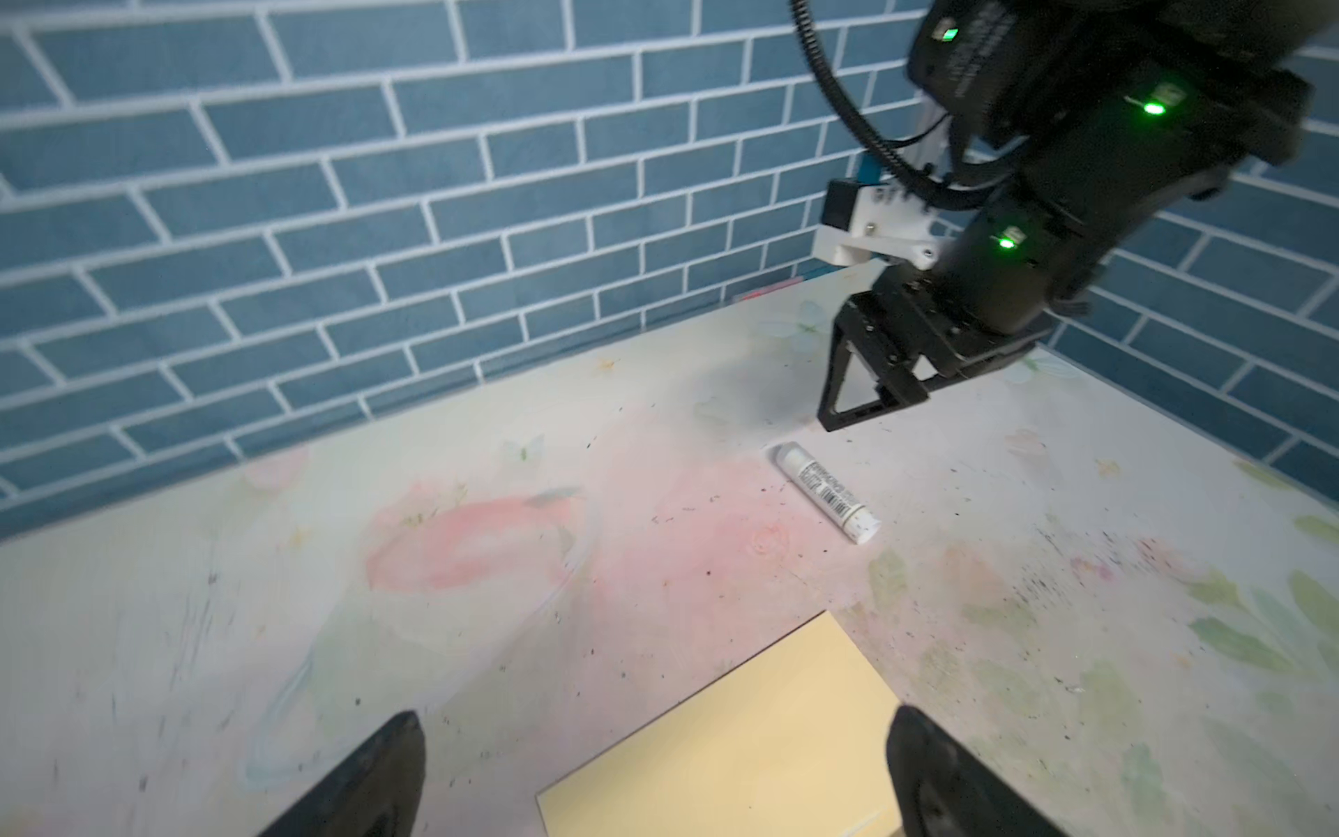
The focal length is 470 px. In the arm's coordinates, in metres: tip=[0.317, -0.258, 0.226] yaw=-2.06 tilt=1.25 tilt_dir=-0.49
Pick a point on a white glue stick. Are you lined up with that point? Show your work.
White glue stick: pixel (839, 503)
Spot straight below the gripper: below the image
Offset right in the image ≈ 0.158 m
Offset up in the image ≈ 0.210 m
Image right, in the arm's axes = (cos(yaw), sin(yaw)) = (cos(-2.06), sin(-2.06)) = (-0.470, -0.883)
Image up, in the arm's axes = (-sin(yaw), cos(yaw)) = (0.883, -0.470)
Move = offset right · image right + offset up · image up = 0.158 · (-0.470, -0.883) + 0.210 · (0.883, -0.470) = (0.111, -0.238) m
Goal = tip + move = (0.317, -0.258) + (0.111, -0.238) = (0.428, -0.496) m
Length of the move = √(0.111² + (-0.238)²) = 0.263 m
Lined up (within 0.02 m)? 0.263 ≥ 0.02, so no
